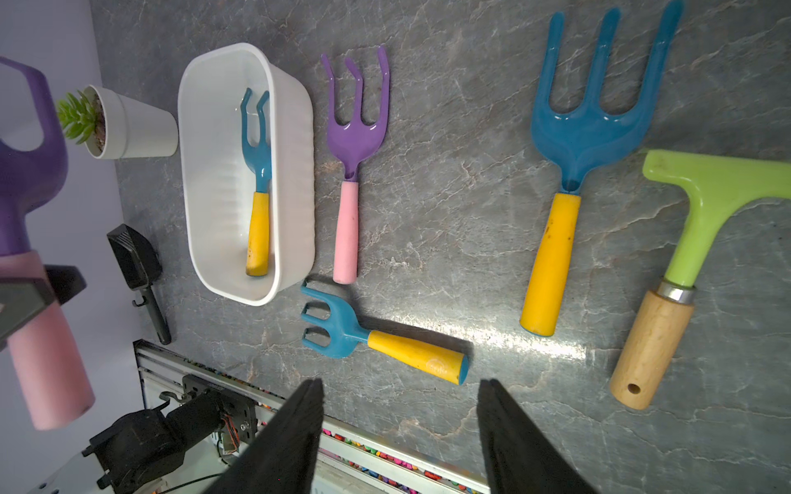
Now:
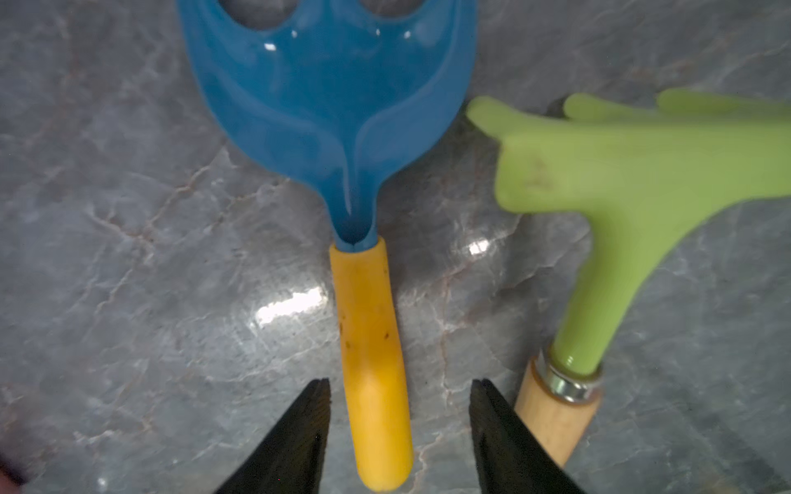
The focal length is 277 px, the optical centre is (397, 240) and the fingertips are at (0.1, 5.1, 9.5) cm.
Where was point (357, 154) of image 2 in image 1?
[580, 158]
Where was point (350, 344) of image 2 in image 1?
[550, 236]
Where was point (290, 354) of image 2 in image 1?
[505, 250]
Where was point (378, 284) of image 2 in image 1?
[574, 212]
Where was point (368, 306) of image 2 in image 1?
[566, 219]
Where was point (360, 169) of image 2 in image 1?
[580, 164]
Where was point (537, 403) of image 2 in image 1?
[648, 304]
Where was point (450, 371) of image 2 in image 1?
[591, 295]
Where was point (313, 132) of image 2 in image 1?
[566, 147]
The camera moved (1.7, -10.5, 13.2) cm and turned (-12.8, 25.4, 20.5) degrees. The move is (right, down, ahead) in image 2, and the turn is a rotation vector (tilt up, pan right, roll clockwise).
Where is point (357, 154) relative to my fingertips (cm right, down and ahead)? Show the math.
Same point in image 1: (580, 158)
Lens distortion: small, but non-square pixels can throw off triangulation
Depth by eye ≈ 8.0 cm
Right of the camera ≈ -1.1 cm
Down from the camera ≈ -2.3 cm
Offset = (right, down, depth) - fingertips = (-1.1, -2.3, 8.0) - (0.1, 5.1, 9.5) = (-1.2, -7.4, -1.5) cm
Between the fingers? no
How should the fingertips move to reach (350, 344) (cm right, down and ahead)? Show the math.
Same point in image 1: (550, 236)
Lens distortion: small
Without the rotation = (550, 236) rotated by (12.8, -25.4, -20.5) degrees = (399, 149)
Shift in y = 149 - 344 = -195 px
Pixels from centre = 149 - 240 = -91 px
Depth = (focal length * move down - pixels from centre * move ahead) / shift = (277 * (-10.5) - (-91) * 13.2) / (-195) = (-2908.5 - (-1201.2)) / (-195) = -1707.3 / (-195) = 8.8 cm
Right of the camera ≈ -1.5 cm
Down from the camera ≈ 3.1 cm
Offset = (right, down, depth) - fingertips = (-1.5, 3.1, 8.8) - (0.1, 5.1, 9.5) = (-1.6, -2.0, -0.7) cm
Between the fingers? no
